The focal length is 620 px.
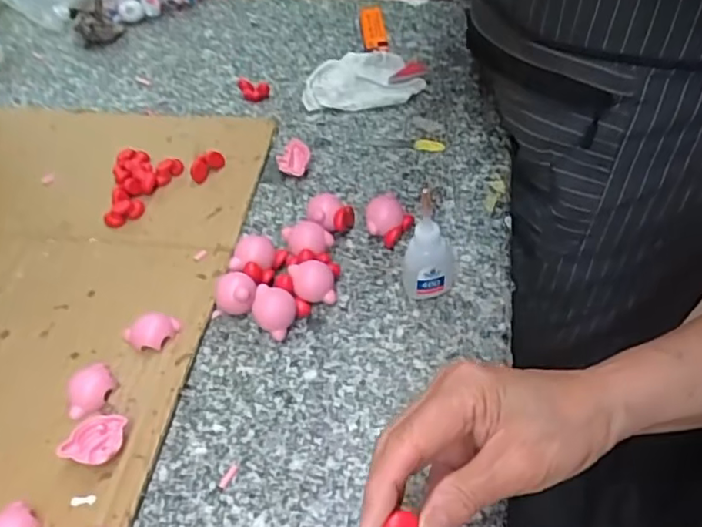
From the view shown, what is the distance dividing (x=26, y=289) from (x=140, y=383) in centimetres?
13.3

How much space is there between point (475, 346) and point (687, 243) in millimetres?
235

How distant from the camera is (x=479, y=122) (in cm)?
55.2

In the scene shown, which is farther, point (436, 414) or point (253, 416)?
point (253, 416)

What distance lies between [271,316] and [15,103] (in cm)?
41.6

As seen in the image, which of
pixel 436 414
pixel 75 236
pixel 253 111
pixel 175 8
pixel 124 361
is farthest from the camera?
pixel 175 8

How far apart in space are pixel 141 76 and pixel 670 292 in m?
0.566

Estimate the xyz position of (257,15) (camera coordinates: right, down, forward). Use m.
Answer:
(-0.107, -0.286, 0.726)

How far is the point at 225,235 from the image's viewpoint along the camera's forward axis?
1.604 feet

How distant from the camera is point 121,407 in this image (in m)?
0.397

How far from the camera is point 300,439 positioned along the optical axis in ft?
1.240

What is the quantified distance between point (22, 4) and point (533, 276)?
662 mm

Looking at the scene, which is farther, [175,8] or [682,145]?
[175,8]

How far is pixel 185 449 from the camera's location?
1.250ft

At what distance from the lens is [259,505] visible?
13.99 inches

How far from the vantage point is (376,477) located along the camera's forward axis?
258 mm

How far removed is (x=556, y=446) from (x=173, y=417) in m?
0.237

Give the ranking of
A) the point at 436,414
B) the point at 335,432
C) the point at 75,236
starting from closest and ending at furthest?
the point at 436,414
the point at 335,432
the point at 75,236

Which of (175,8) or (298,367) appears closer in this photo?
(298,367)

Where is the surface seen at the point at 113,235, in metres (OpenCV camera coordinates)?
(-0.186, -0.022, 0.498)

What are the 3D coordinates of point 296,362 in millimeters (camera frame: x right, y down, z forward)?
(-35, 66, 413)

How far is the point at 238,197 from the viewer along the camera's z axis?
0.512m

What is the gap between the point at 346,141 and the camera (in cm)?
55.5
